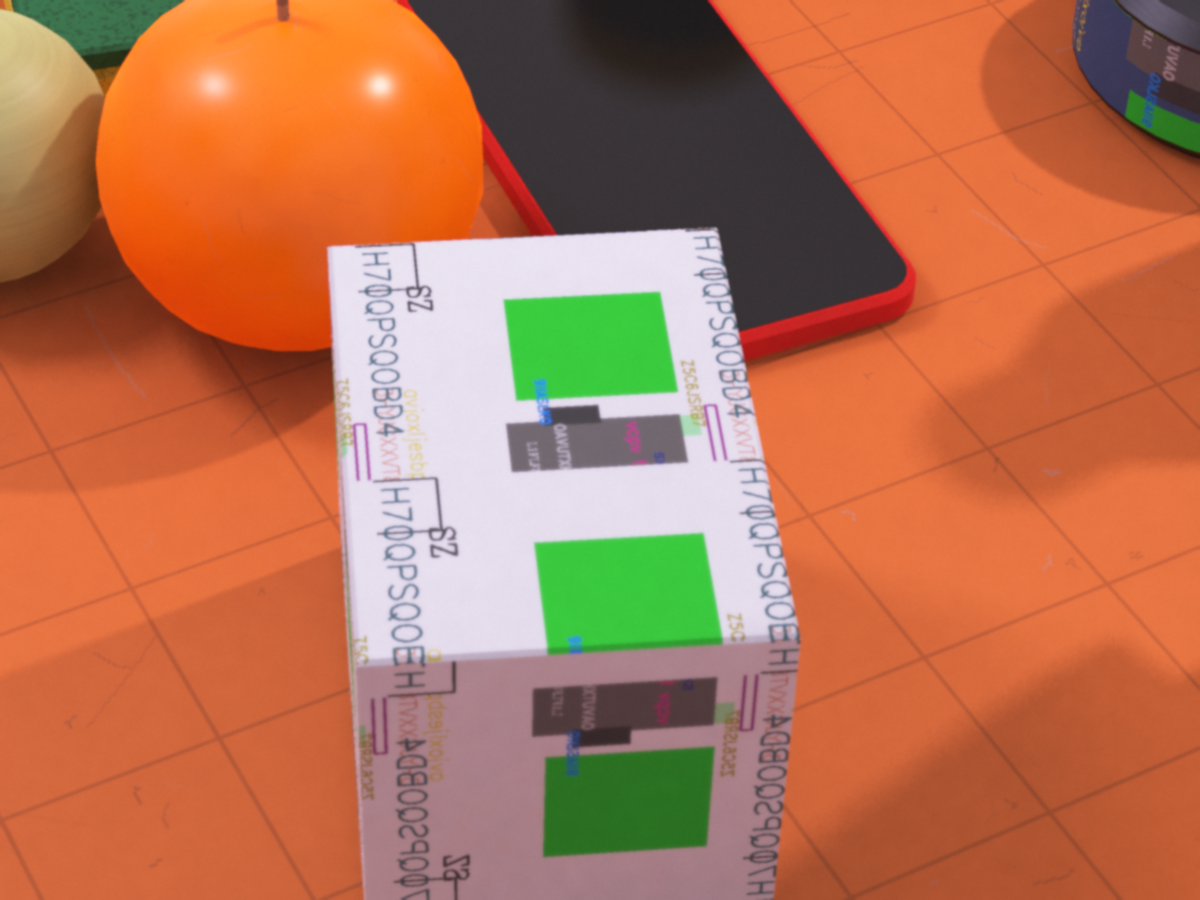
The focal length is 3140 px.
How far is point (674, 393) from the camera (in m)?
0.527
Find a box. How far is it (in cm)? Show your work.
Location: (558, 572)
Endpoints: (344, 583), (784, 561)
Size in the image = √((784 - 344)² + (583 - 561)²) = 441 px
Actual size ≈ 7.0 cm
Distance from the camera = focal length × actual size / size in the image = 3140 × 7.0 / 441 = 49.8 cm
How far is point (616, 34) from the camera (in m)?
0.712
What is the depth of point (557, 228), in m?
0.663
